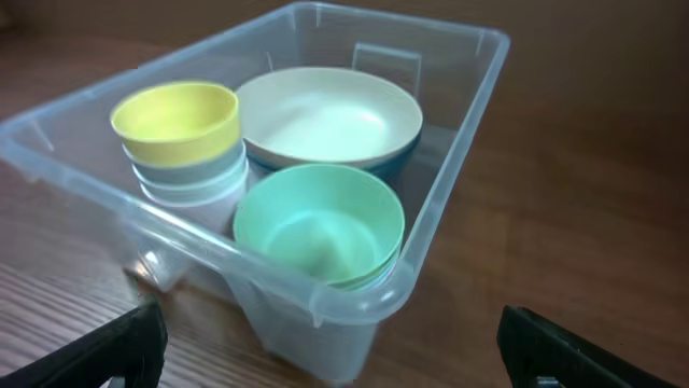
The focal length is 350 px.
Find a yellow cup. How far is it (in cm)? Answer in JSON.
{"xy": [176, 122], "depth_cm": 24.8}
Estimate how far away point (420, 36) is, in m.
0.424
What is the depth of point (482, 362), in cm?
24.7
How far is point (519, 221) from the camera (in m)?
0.353
